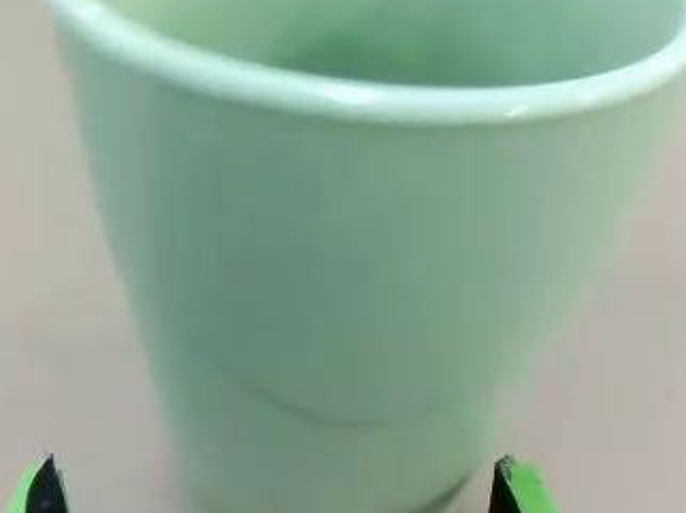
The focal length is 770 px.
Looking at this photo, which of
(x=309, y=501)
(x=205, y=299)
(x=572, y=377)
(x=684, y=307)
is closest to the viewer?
(x=205, y=299)

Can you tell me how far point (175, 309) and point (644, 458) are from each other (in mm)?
182

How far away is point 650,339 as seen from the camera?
0.26 m

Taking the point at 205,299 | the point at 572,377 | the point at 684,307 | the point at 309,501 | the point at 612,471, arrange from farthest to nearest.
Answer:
1. the point at 684,307
2. the point at 572,377
3. the point at 612,471
4. the point at 309,501
5. the point at 205,299

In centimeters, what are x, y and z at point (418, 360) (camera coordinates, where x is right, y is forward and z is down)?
(0.9, 9.2, 1.2)

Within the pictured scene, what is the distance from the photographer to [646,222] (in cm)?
30.1

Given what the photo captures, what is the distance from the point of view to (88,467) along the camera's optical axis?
20.9 cm

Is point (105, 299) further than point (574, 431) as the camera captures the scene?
Yes

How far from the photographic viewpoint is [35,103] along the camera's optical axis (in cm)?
33.2

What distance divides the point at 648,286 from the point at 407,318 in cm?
22.0

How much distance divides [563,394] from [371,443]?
0.487ft

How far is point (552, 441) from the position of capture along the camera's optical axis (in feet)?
0.74

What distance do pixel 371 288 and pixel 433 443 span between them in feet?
0.14

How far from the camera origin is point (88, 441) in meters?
0.21

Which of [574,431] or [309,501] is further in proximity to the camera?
[574,431]

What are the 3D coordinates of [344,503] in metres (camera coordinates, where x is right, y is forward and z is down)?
(0.001, 0.125, 0.041)

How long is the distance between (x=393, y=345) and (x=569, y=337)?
0.18 metres

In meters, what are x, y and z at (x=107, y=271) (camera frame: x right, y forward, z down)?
(-0.082, 0.262, 0.005)

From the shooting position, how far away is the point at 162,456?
0.21 meters

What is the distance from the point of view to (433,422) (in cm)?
10.7

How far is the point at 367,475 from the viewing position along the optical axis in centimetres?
11.8

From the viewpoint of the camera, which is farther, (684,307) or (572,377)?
(684,307)

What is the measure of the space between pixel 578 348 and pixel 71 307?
17.1 centimetres
